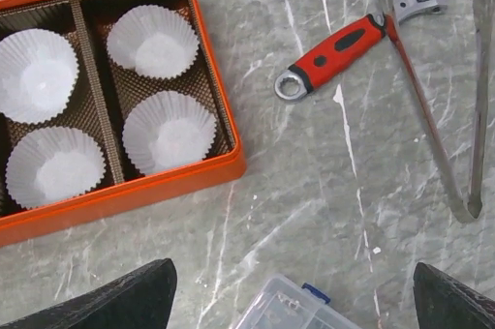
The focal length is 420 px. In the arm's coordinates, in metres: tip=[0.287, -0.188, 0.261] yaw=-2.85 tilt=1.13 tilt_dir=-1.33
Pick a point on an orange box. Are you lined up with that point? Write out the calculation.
Orange box: pixel (94, 204)
Spot straight below the gripper: (276, 300)
Gap right in the picture ≈ -0.156 m
Gap up in the picture ≈ 0.078 m
Picture right, in the arm's axes = (cos(yaw), sin(yaw)) = (cos(-2.85), sin(-2.85)) = (-0.958, -0.287)
Picture up, in the arm's axes = (-sin(yaw), cos(yaw)) = (0.287, -0.958)
Move = gap right * picture right + gap up * picture up = -0.156 * (-0.958, -0.287) + 0.078 * (0.287, -0.958) = (0.172, -0.030) m
Goal = tip + move = (0.287, -0.188) + (0.172, -0.030) = (0.459, -0.218) m
Length of the move = sqrt(0.172^2 + (-0.030)^2) = 0.175 m
Lined up (within 0.02 m)? 0.175 >= 0.02, so no
